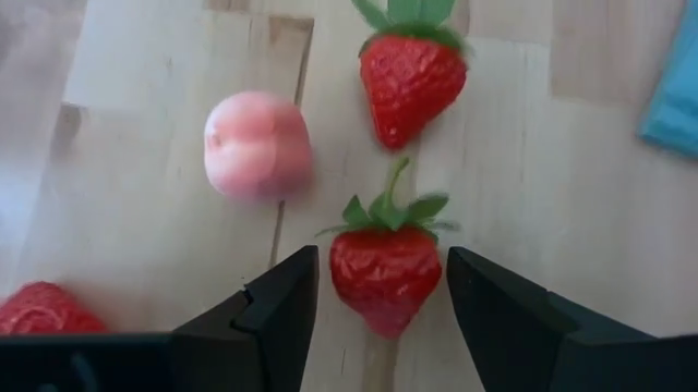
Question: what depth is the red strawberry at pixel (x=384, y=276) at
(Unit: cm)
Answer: I'd estimate 8.8 cm.

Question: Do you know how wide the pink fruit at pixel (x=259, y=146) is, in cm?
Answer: Roughly 3.1 cm.

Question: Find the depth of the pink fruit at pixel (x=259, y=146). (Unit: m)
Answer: The pink fruit at pixel (x=259, y=146) sits about 0.100 m away.

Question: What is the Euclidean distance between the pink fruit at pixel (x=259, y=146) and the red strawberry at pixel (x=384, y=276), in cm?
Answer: Just about 5.0 cm.

